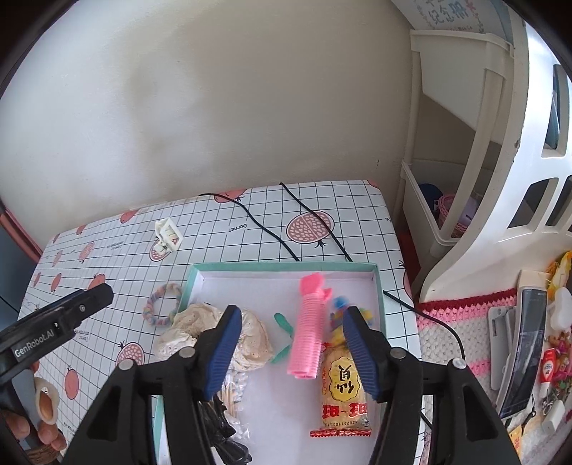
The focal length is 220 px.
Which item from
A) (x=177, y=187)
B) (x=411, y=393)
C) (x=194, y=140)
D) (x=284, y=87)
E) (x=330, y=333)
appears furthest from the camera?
(x=177, y=187)

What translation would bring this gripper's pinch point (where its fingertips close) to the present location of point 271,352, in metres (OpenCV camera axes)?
(-0.020, 0.065, 0.076)

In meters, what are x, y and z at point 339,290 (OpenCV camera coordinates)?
(0.057, 0.046, 0.249)

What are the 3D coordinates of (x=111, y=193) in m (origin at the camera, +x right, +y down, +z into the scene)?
(-0.546, -0.179, 0.492)

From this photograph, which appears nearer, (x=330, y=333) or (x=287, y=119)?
(x=330, y=333)

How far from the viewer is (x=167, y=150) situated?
1.329 feet

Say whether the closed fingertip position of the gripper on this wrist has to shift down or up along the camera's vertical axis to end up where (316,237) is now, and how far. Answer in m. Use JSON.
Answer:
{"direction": "up", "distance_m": 0.057}

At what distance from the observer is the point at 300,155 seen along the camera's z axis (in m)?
0.421

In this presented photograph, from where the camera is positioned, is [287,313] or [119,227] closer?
[287,313]

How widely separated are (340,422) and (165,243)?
1.088 ft

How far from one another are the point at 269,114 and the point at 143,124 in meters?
0.287

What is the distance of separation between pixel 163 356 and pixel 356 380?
0.563ft

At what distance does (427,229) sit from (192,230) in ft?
1.300

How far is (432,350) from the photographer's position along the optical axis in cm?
19.5

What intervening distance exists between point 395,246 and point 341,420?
227 millimetres

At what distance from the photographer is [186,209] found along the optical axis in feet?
1.308

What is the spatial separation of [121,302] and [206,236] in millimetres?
198

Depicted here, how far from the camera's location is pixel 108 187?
47.2 cm

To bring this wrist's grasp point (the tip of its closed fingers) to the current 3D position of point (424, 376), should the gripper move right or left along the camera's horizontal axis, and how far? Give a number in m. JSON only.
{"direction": "right", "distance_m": 0.049}

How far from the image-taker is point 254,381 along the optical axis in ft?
0.663

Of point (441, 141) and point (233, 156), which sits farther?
point (233, 156)

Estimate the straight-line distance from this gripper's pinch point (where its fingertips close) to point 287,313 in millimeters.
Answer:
119

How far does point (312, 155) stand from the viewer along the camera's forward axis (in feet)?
1.374

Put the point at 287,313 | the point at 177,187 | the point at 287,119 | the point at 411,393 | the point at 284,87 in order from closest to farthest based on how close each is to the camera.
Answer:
the point at 411,393
the point at 287,313
the point at 284,87
the point at 287,119
the point at 177,187

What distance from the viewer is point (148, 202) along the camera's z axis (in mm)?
530

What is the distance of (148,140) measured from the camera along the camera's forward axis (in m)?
0.379

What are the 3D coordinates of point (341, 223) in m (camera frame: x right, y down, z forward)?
(0.076, -0.042, 0.318)
